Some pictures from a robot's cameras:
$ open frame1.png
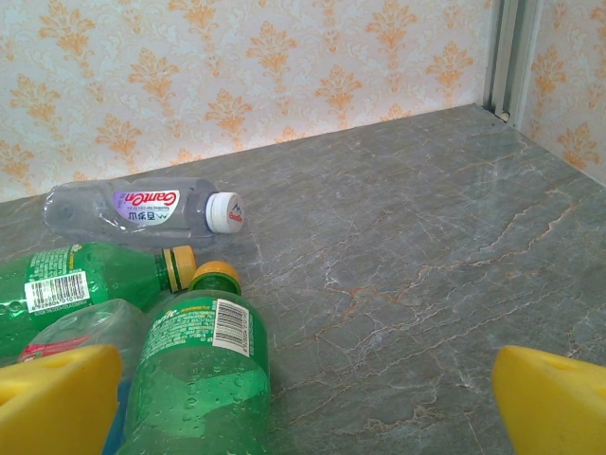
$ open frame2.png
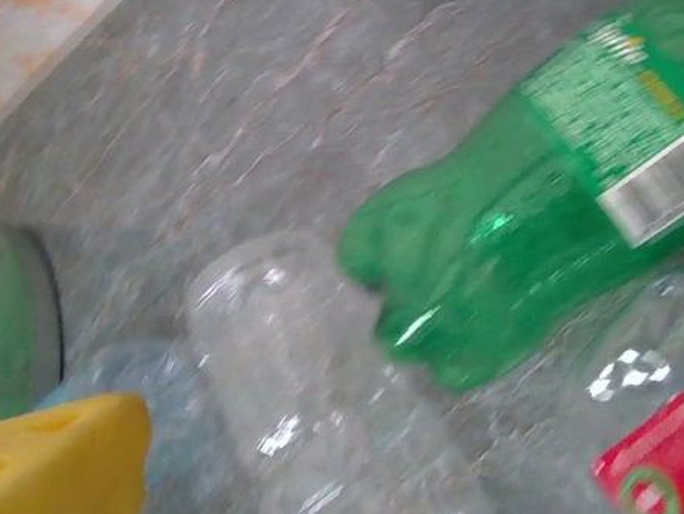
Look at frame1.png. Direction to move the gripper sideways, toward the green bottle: left.
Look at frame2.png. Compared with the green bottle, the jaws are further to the left in the image.
